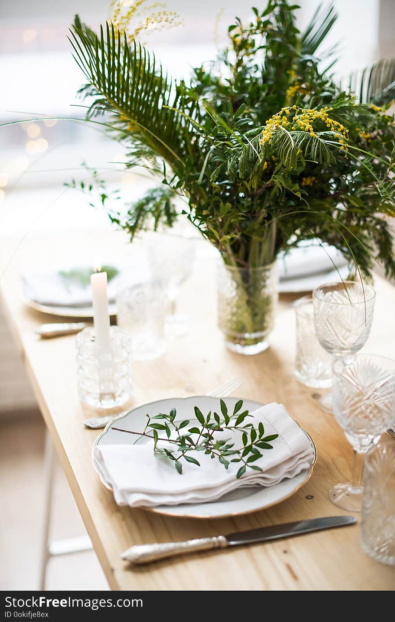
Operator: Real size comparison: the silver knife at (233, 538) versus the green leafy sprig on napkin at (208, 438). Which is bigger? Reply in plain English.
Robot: That's the silver knife.
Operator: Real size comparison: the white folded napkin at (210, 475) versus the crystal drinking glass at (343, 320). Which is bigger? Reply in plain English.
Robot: That's the white folded napkin.
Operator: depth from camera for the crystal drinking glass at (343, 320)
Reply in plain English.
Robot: The camera is 109.6 centimetres from the crystal drinking glass at (343, 320).
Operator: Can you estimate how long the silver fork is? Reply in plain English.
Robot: It measures roughly 20.0 centimetres.
